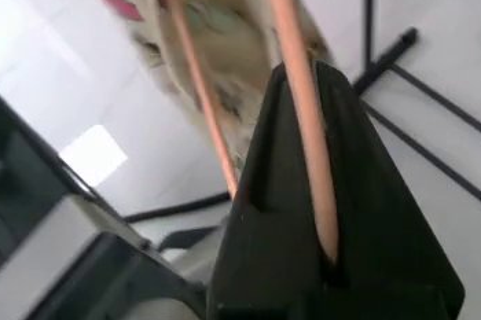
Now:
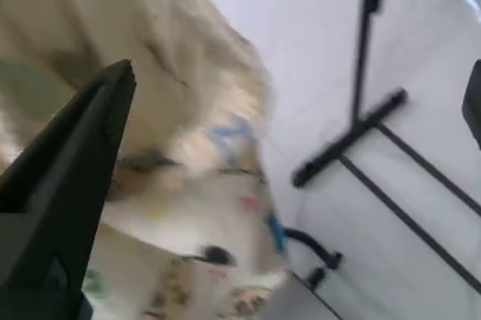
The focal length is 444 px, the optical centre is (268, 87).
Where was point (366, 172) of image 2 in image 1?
[383, 113]
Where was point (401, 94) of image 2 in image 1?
[413, 33]
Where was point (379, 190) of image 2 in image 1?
[397, 128]
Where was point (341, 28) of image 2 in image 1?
out of view
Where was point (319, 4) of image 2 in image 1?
out of view
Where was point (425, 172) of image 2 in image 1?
[441, 107]
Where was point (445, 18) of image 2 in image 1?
out of view
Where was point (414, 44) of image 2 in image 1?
out of view
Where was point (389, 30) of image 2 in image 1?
out of view
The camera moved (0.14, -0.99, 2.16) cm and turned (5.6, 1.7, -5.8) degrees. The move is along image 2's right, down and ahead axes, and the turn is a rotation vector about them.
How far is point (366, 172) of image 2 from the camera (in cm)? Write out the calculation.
Same point in image 1: (383, 113)
Lens distortion: small
Corrected for the turn = (383, 113) rotated by (-5.6, -1.7, 5.8) degrees = (365, 167)
Parallax in y = 167 − 172 = -5 px, too small to triangulate
Depth by eye ≈ 111.8 cm
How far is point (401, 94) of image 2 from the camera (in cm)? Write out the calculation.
Same point in image 1: (413, 33)
Lens distortion: small
Corrected for the turn = (413, 33) rotated by (-5.6, -1.7, 5.8) degrees = (400, 91)
Parallax in y = 91 − 94 = -3 px, too small to triangulate
Depth by eye ≈ 122.0 cm
